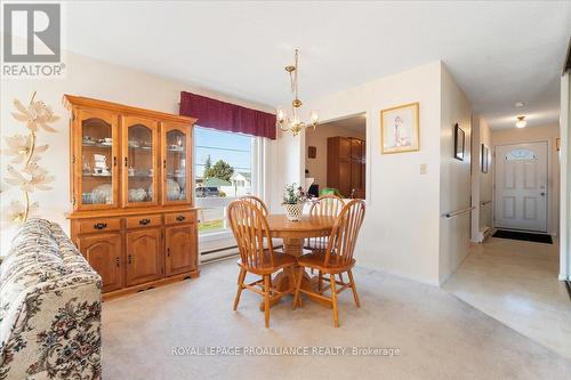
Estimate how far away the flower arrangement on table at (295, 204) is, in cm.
254.1
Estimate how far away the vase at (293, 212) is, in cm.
253.7
